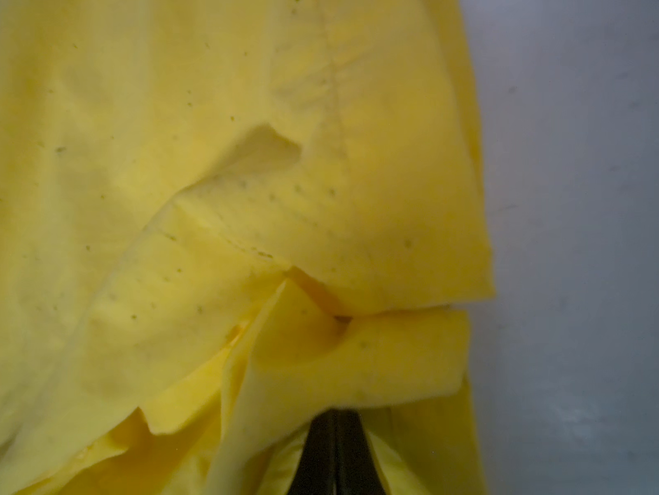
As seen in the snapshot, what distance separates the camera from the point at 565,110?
0.225 ft

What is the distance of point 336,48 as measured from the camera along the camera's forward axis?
0.252 feet

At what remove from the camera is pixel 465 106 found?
7.5 centimetres

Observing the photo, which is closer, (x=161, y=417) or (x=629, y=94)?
(x=629, y=94)

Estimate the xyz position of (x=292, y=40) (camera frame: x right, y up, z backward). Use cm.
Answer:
(-1.1, 5.7, -8.1)

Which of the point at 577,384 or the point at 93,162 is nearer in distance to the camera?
the point at 577,384

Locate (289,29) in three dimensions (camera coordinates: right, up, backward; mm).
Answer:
(-12, 60, -82)

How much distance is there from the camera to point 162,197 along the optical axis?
10.8 cm

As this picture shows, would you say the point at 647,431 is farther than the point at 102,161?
No

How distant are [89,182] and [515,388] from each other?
0.171 meters

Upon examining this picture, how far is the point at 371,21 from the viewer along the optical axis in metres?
0.075

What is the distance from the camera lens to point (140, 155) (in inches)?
4.29

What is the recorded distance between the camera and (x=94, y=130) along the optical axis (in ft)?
0.383

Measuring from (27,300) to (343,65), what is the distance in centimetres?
17.6

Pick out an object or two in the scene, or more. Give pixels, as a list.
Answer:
- yellow shorts [242,215]

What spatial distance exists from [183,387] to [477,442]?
0.336ft

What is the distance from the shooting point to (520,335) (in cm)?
7.6

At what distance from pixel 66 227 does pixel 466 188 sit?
0.160m
